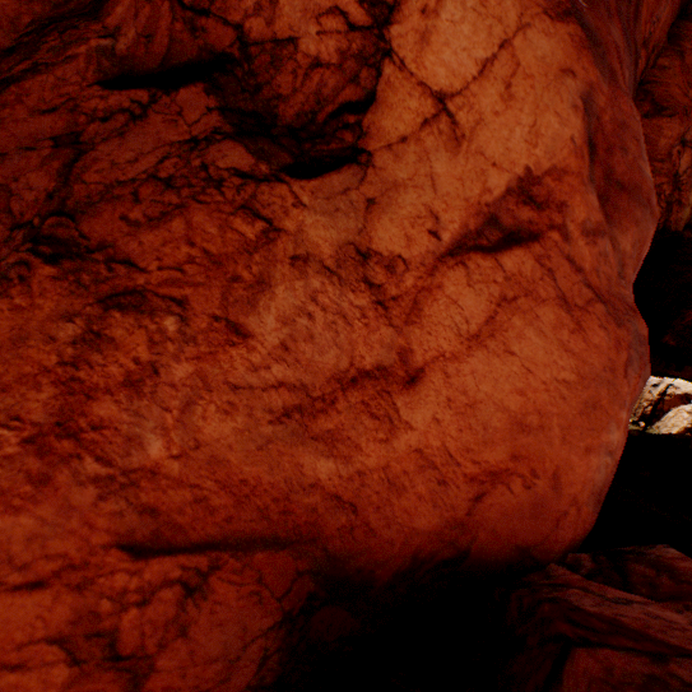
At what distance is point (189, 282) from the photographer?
5.46 meters

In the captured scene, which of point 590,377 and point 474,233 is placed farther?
point 590,377

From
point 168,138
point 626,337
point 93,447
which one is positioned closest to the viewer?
point 93,447

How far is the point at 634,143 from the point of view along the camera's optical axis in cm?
867

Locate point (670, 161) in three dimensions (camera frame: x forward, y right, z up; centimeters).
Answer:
(1945, 1432, 811)

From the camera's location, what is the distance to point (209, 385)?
5.30 m

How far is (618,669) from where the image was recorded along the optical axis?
4.24 m

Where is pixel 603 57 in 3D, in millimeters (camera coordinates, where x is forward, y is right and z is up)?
(8224, 4768, 5343)

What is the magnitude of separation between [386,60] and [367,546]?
7.96 meters

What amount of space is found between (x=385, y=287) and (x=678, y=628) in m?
5.65

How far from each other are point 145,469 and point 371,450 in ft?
10.3

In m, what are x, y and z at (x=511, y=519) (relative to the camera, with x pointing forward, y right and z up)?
(7.37, 2.97, -3.15)

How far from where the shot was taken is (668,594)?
739 centimetres

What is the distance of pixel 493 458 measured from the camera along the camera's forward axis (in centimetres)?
709

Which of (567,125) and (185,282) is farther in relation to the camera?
(567,125)

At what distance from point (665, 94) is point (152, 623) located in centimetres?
2570

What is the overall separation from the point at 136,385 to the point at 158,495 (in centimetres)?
139

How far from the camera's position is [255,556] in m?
5.48

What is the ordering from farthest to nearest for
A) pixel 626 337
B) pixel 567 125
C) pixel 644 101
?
1. pixel 644 101
2. pixel 626 337
3. pixel 567 125

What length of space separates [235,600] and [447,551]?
143 inches

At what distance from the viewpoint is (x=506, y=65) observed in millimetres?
7388

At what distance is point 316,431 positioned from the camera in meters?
5.90

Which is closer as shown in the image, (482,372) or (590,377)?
(482,372)
